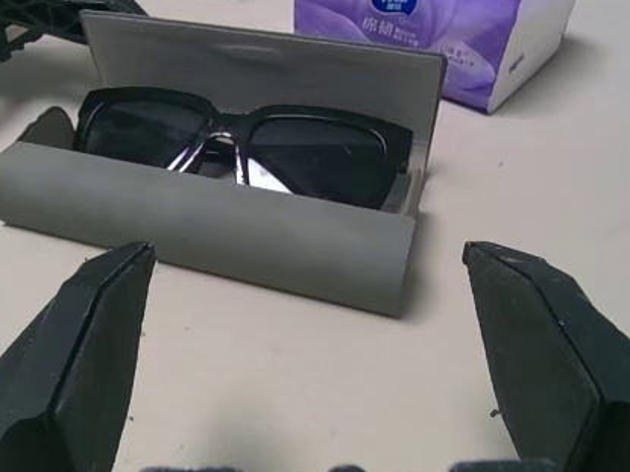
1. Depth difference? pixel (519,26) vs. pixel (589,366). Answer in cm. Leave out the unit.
19.0
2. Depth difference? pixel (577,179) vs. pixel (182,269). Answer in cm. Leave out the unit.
6.0
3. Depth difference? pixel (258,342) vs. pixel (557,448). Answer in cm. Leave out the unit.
10.0
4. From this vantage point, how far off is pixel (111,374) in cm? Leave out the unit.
9.6
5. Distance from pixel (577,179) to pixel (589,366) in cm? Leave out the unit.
20.2
